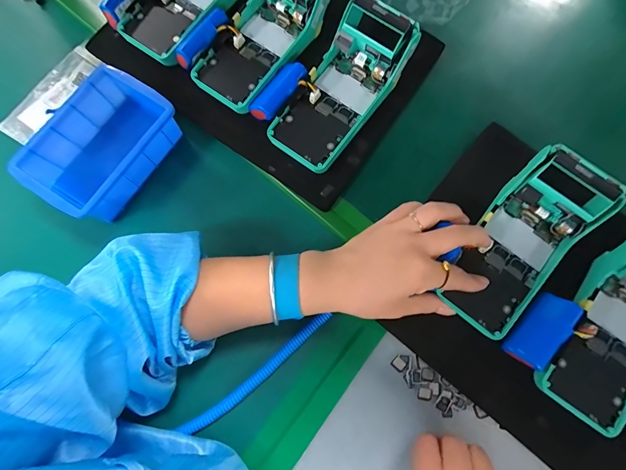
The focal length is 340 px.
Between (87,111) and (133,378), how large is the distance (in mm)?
271

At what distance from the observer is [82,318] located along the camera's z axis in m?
0.225

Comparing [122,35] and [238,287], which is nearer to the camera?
[238,287]

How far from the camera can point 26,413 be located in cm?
17.6

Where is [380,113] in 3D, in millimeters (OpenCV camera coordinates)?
(75, -133, 369)

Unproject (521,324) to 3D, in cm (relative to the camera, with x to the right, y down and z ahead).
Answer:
(18.9, 8.1, 30.1)

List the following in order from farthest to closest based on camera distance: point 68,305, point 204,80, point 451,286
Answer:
point 204,80, point 451,286, point 68,305

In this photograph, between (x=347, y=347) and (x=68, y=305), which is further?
(x=347, y=347)

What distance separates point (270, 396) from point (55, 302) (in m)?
0.198

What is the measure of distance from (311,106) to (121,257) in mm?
234

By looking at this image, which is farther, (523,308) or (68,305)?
(523,308)

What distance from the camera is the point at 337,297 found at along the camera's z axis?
0.910 feet

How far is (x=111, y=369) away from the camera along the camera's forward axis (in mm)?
237

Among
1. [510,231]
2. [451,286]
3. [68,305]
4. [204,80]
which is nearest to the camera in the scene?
[68,305]

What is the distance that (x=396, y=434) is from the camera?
12.35 inches

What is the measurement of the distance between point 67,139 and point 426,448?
1.468 ft

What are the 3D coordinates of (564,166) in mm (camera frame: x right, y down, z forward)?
(214, -58, 282)

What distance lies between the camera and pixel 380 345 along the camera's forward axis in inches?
13.12

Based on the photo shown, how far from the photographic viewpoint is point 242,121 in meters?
0.369

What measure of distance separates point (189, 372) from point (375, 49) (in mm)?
370

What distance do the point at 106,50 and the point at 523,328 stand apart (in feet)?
1.736

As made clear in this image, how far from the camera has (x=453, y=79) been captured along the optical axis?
15.57 inches

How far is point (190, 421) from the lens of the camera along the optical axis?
31.3cm
